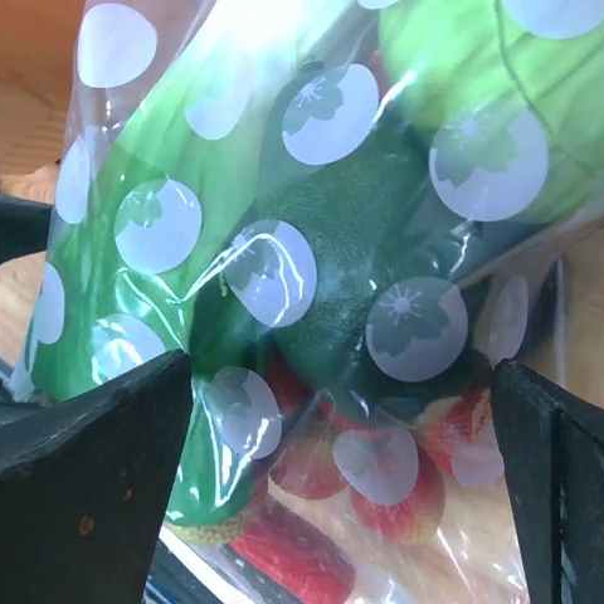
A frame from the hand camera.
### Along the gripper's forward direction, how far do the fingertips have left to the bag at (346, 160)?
20mm

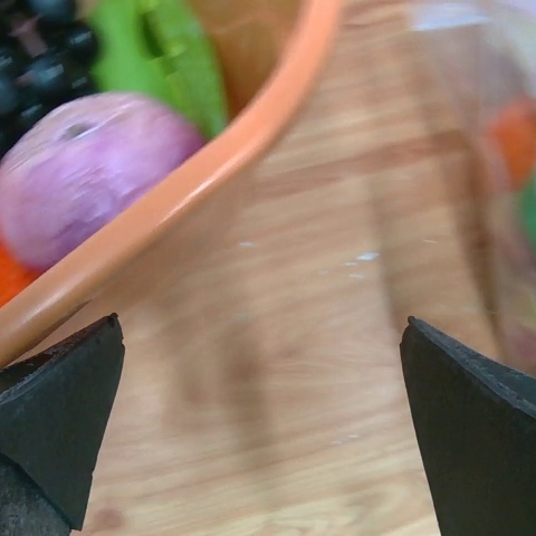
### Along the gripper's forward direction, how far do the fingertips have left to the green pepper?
124mm

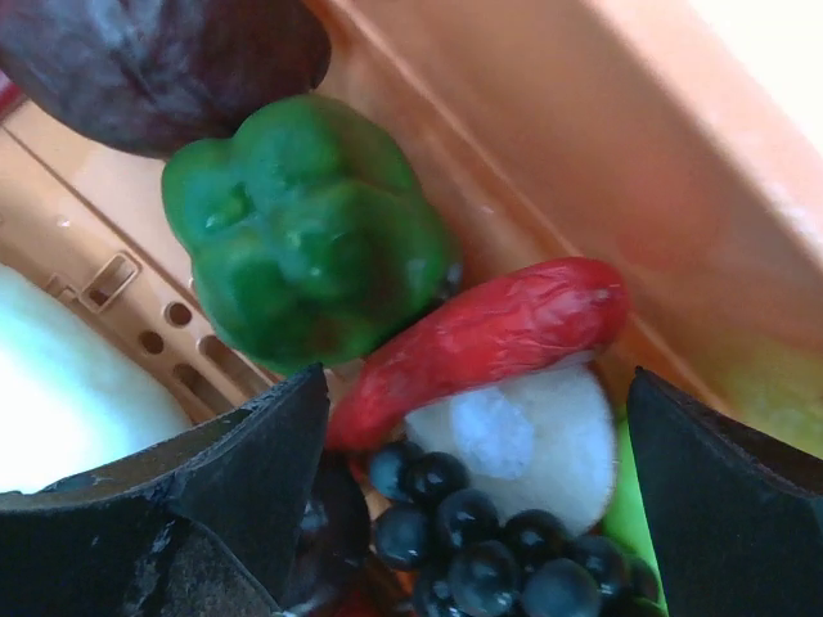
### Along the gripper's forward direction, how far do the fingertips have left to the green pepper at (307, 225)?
7mm

